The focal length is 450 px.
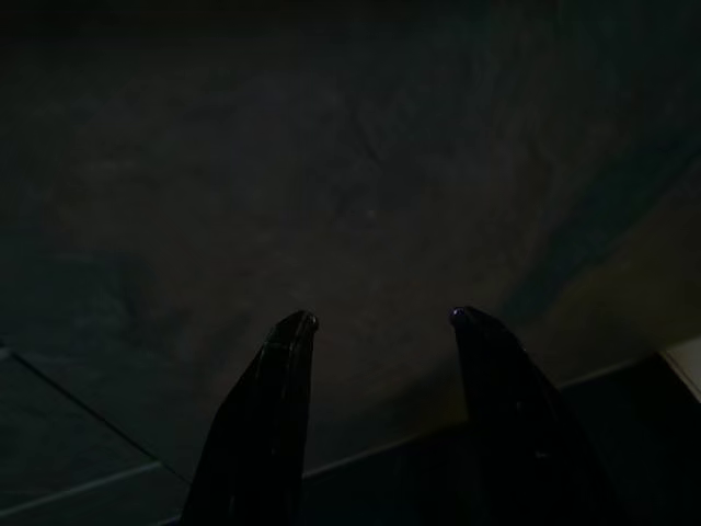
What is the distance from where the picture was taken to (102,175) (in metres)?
0.189

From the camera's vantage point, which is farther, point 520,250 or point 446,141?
point 520,250

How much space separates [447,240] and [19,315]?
0.256m

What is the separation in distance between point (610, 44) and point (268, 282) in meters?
0.225

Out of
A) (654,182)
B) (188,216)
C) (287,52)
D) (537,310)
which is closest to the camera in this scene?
(287,52)

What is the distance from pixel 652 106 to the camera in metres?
0.263

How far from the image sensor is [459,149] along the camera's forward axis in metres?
0.241

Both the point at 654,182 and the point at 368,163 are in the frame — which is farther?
the point at 654,182

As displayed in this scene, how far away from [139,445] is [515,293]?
1.227 ft

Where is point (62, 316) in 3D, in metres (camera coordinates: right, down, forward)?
(-0.163, 0.030, 0.246)

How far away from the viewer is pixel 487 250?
330 millimetres

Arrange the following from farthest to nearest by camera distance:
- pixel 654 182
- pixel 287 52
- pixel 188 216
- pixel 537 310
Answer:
pixel 537 310
pixel 654 182
pixel 188 216
pixel 287 52

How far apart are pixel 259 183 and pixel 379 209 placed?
0.243 ft

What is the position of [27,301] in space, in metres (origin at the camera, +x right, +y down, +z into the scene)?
(-0.172, 0.020, 0.231)

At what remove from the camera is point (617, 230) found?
0.372 m

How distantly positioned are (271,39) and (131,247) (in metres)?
0.125

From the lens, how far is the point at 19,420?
1.033 ft

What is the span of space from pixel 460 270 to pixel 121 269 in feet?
0.754

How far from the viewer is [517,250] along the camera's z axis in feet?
1.130

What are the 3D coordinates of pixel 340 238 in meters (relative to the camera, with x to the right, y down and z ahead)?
(-0.009, -0.015, 0.267)

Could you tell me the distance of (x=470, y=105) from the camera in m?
0.220

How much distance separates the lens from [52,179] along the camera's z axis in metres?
0.183

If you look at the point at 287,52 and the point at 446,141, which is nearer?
the point at 287,52
